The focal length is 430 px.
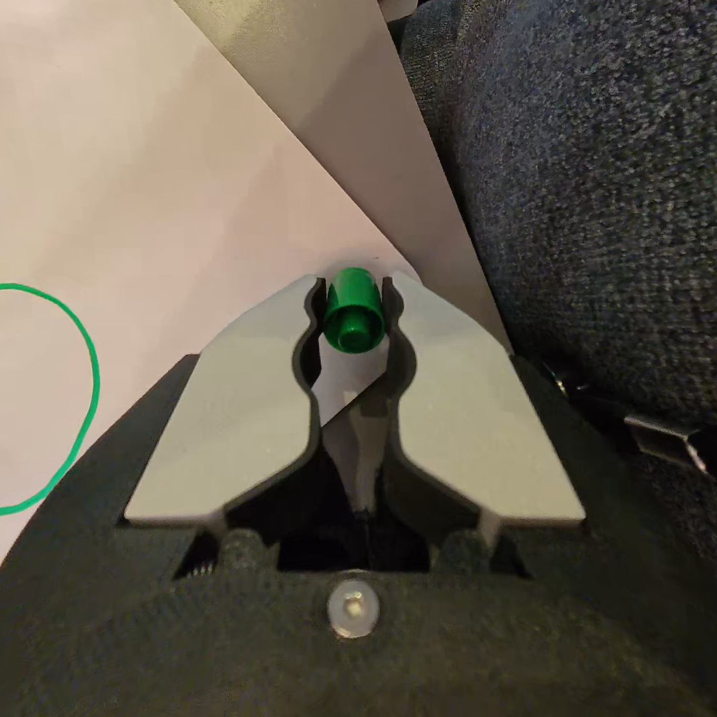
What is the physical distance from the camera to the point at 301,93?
5.74 inches

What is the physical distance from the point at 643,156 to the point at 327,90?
0.366ft

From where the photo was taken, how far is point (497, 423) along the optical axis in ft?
0.259

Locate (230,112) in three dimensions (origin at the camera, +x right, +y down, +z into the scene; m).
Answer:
(-0.046, -0.090, 0.145)

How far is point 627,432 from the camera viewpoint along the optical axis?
98 mm

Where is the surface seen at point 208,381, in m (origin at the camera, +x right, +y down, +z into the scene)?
(-0.030, 0.004, 0.087)

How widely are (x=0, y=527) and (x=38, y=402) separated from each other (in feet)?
0.133

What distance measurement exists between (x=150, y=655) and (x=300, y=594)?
0.054 ft

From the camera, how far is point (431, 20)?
22.5cm

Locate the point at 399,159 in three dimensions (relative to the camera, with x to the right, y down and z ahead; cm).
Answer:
(1.5, -7.2, 14.7)

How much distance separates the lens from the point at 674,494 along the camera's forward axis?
10.3 cm

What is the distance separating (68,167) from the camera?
143 millimetres

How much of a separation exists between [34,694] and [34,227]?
149 mm

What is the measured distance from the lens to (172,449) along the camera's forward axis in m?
0.074

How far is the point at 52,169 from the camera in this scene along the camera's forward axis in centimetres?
14.3

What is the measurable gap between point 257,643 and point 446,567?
0.081 feet

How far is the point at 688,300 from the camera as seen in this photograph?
77 millimetres

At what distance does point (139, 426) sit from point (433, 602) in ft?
0.184
